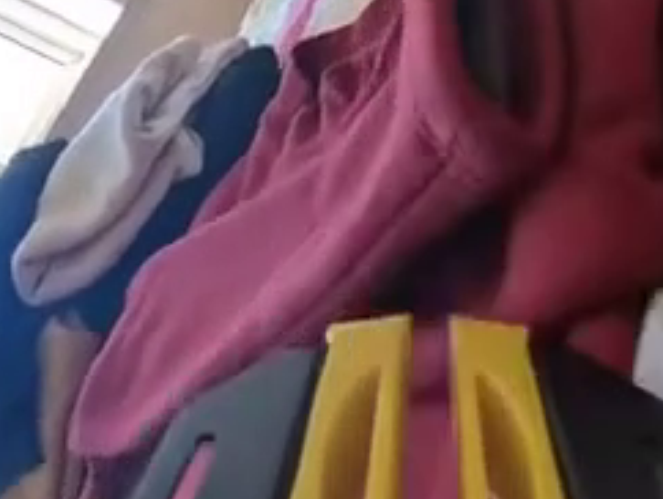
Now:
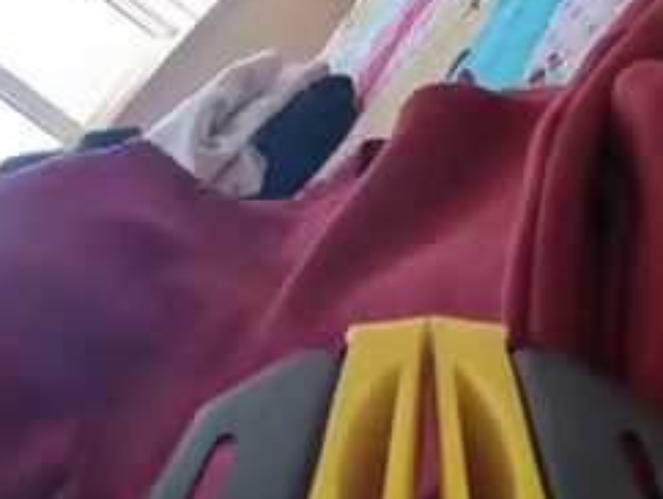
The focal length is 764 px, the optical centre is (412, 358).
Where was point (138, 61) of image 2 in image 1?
[49, 92]
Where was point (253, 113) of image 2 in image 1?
[181, 95]
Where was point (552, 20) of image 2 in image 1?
out of view
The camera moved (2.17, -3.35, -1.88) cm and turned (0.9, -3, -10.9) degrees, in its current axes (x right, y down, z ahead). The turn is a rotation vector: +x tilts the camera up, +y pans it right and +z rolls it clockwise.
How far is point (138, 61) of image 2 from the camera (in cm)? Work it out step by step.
Match in image 1: (49, 92)
Lens distortion: too large to triangulate
Depth by eye ≈ 191.8 cm
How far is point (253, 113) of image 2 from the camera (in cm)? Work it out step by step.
Match in image 1: (181, 95)
Lens distortion: too large to triangulate
Depth by eye ≈ 71.7 cm
